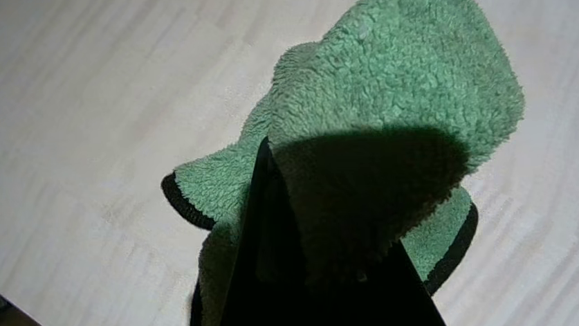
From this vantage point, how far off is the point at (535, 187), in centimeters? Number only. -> 25.0
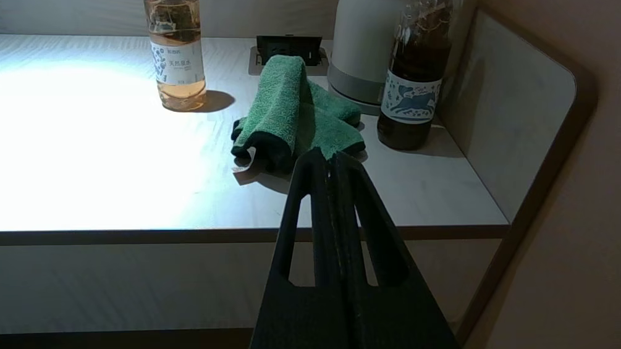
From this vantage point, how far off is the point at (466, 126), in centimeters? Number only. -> 47.5
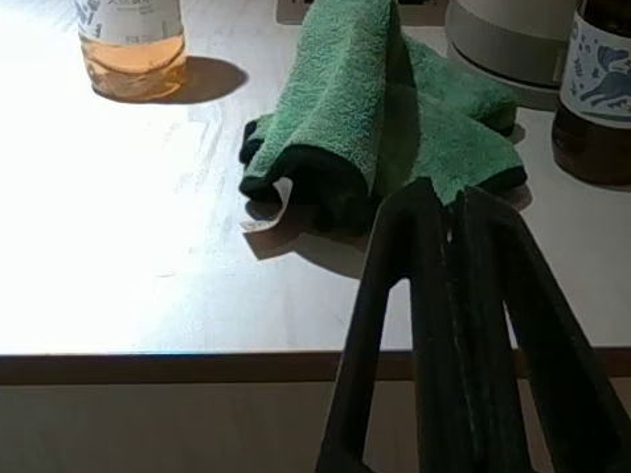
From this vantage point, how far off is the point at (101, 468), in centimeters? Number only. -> 41.5
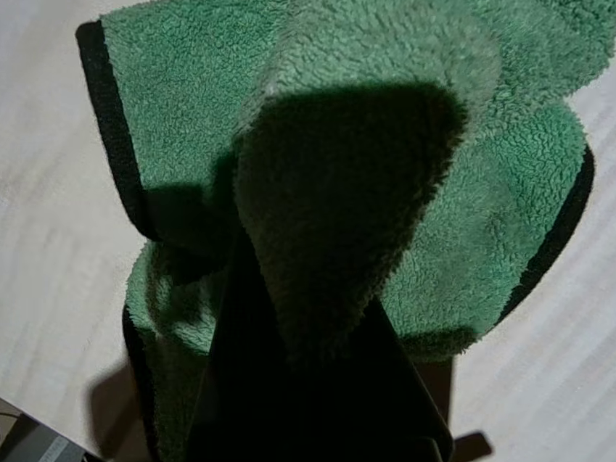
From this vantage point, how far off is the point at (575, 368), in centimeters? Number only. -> 17.8
